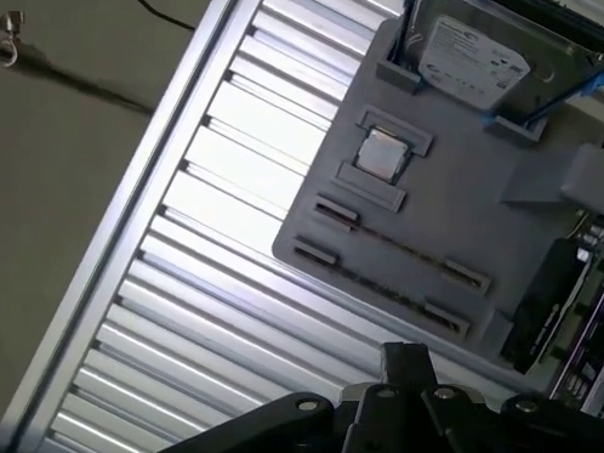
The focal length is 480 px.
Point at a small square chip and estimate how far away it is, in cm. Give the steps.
Location: (381, 154)
Endpoints: (361, 144), (403, 166)
Size in pixels = √((403 − 361)² + (166 − 144)²) = 47 px
Real size ≈ 3.6 cm
Depth = focal length × real size / size in pixels = 480 × 3.6 / 47 = 36.8 cm
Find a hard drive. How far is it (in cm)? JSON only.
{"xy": [485, 58], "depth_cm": 27.5}
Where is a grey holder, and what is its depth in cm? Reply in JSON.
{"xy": [491, 207], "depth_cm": 37.1}
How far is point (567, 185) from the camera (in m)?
0.238
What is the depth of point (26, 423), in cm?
38.2
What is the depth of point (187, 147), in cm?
37.6
